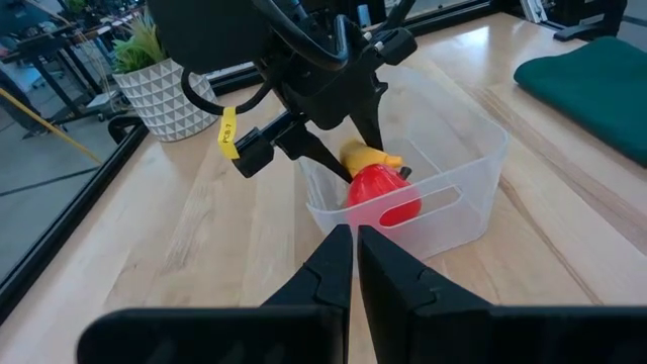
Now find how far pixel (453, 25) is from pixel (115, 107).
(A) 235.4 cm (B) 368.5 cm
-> (B) 368.5 cm
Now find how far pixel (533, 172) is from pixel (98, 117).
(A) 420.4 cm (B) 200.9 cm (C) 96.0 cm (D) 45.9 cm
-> (A) 420.4 cm
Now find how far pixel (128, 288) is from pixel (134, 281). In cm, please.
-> 0.8 cm
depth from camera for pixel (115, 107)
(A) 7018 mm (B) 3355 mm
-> (B) 3355 mm
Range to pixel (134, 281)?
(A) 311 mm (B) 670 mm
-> (A) 311 mm
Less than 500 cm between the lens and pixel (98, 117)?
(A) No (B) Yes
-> (B) Yes
